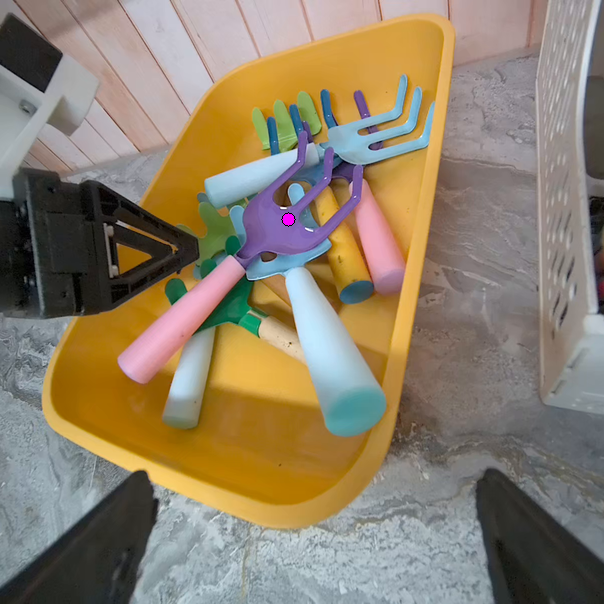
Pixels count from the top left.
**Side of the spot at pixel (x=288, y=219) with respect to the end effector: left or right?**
left

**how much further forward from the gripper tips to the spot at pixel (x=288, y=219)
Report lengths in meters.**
0.182 meters

